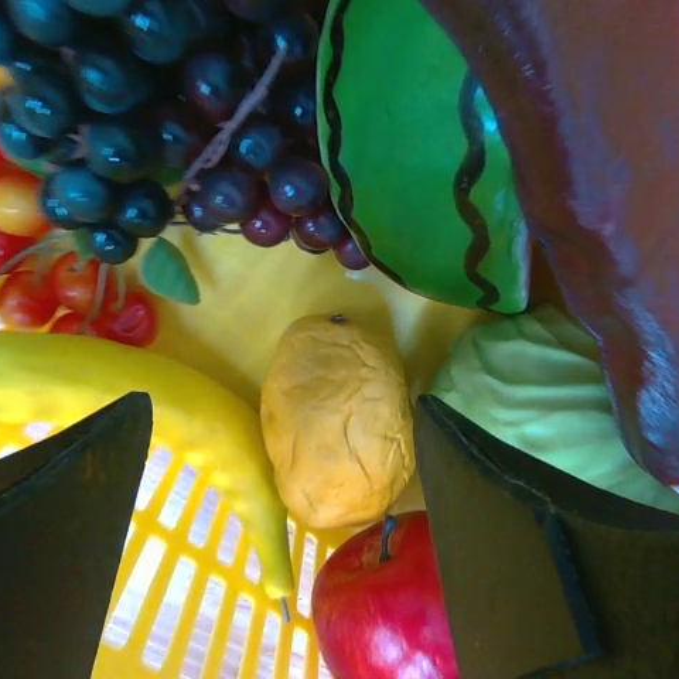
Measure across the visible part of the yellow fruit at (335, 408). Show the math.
Actual size ≈ 8.4 cm
Opposite edges: (330, 316), (342, 528)
Size in pixels = sqrt((342 - 330)^2 + (528 - 316)^2) = 212 px
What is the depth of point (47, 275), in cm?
21.6
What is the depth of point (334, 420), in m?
0.196
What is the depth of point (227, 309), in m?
0.237
